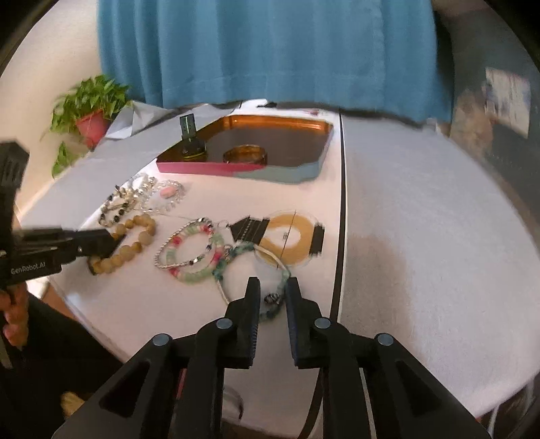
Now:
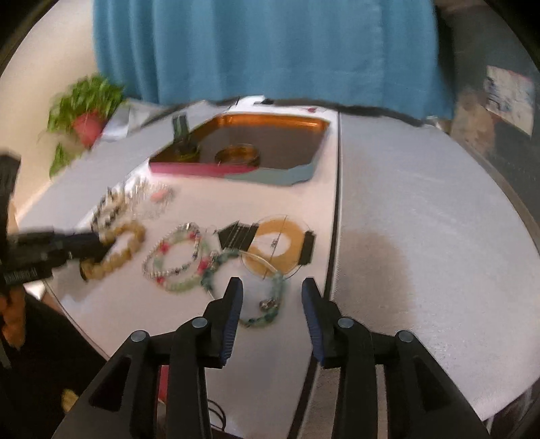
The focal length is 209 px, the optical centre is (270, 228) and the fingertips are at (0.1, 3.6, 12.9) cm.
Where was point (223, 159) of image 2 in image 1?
[231, 158]
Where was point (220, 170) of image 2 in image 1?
[228, 168]
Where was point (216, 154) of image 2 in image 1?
[223, 153]
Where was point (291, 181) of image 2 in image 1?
[299, 179]
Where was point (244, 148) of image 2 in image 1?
[251, 148]
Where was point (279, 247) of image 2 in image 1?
[290, 240]
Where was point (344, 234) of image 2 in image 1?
[349, 230]
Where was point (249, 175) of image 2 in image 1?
[258, 173]
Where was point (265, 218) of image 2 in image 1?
[276, 212]
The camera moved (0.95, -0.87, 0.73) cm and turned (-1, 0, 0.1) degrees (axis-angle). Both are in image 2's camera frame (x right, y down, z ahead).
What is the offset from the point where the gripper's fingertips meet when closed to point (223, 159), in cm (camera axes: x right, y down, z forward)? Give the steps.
Same point in image 1: (231, 158)
Lens distortion: small
Without the rotation = (231, 158) rotated by (1, 0, -0.1) degrees = (231, 154)
Parallax in x = 231 − 223 = 8 px, too small to triangulate
Estimated depth ≈ 27.3 cm
Right of the camera ≈ -6.5 cm
Down from the camera ≈ -9.6 cm
From the fingertips = (right, down, depth) − fingertips = (-6.5, -9.6, 27.3) − (0.1, 3.6, 12.9) = (-6.6, -13.2, 14.4) cm
Is that point where the fingertips would close? no
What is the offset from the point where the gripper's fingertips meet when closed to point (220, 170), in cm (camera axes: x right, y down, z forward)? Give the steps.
Same point in image 1: (228, 168)
Lens distortion: small
Without the rotation = (228, 168) rotated by (1, 0, -0.1) degrees = (228, 164)
Parallax in x = 228 − 220 = 8 px, too small to triangulate
Estimated depth ≈ 22.5 cm
Right of the camera ≈ -5.7 cm
Down from the camera ≈ -6.5 cm
From the fingertips = (right, down, depth) − fingertips = (-5.7, -6.5, 22.5) − (0.1, 3.6, 12.9) = (-5.8, -10.1, 9.6) cm
Is that point where the fingertips would close? no
